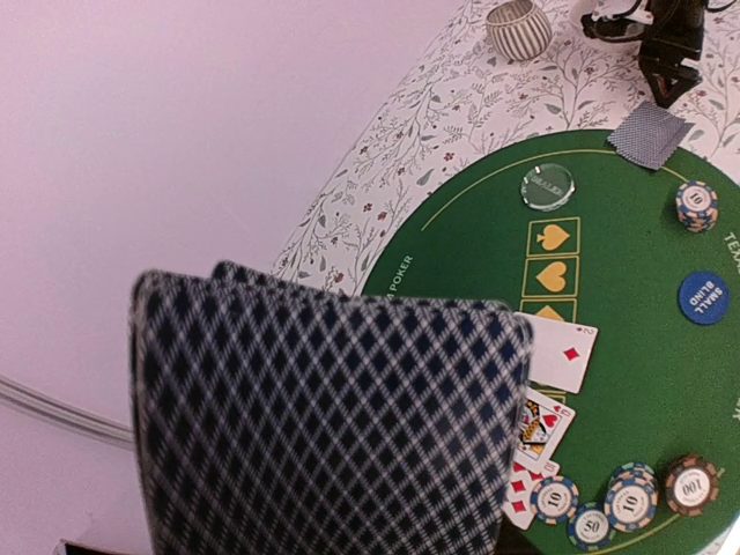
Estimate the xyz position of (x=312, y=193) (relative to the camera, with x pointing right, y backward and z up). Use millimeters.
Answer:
(-96, -686, 140)

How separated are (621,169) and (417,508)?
16.56 inches

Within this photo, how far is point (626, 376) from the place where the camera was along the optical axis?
0.267 metres

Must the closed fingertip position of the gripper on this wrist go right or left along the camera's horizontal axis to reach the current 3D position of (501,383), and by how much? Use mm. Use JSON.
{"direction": "right", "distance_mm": 19}

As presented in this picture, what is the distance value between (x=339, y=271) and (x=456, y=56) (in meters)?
0.457

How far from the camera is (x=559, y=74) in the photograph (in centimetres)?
46.6

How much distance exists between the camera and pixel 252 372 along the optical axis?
4.8cm

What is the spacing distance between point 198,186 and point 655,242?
1.952 feet

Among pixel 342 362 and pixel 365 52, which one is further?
pixel 365 52

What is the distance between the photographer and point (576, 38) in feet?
1.563

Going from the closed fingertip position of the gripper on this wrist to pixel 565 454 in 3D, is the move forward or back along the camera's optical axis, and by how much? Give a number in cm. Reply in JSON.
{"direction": "forward", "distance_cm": 17.5}

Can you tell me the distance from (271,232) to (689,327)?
1.983 feet

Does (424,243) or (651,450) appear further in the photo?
(424,243)

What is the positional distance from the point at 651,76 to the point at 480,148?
0.245 m

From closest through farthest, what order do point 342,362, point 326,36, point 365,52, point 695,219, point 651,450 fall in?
point 342,362, point 651,450, point 695,219, point 326,36, point 365,52

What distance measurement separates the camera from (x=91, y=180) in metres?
0.454

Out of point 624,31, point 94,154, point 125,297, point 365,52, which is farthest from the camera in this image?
point 365,52

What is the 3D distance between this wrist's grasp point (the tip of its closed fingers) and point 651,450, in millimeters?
269

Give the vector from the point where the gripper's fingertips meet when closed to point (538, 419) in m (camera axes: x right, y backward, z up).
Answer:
(0.145, -0.204, -0.072)

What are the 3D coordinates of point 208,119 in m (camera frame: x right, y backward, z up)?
(-0.240, -0.535, 0.232)

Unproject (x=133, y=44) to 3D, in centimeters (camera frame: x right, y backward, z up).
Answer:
(-33.1, -42.7, 32.4)

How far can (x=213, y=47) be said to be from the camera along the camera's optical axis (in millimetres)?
500

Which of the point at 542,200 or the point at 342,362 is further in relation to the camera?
the point at 542,200

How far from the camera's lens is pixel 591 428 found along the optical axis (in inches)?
10.52

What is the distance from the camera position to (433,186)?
517 mm

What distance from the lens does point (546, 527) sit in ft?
0.811

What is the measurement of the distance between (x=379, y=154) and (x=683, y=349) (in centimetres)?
52.3
